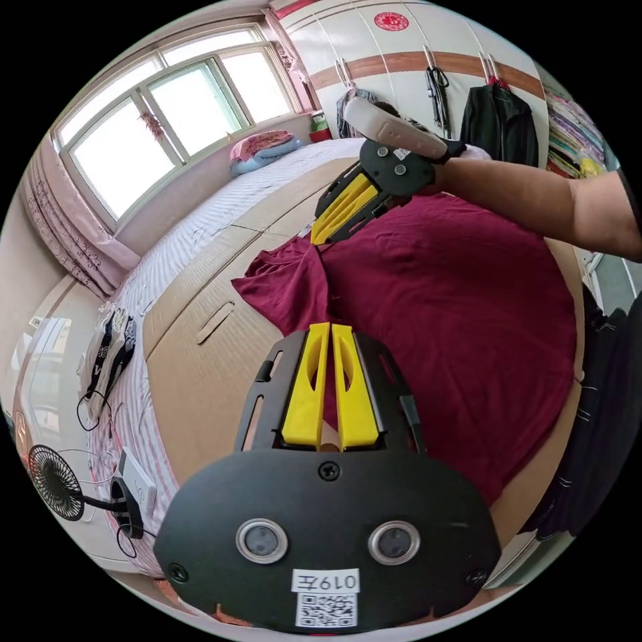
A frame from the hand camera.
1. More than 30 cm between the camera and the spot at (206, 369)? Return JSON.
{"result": true}
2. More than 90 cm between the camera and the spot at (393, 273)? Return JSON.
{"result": false}
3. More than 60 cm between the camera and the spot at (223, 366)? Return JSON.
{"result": false}
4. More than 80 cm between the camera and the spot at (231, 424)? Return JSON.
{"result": false}
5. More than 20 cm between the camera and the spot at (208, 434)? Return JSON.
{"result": true}
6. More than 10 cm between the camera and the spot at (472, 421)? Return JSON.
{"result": true}
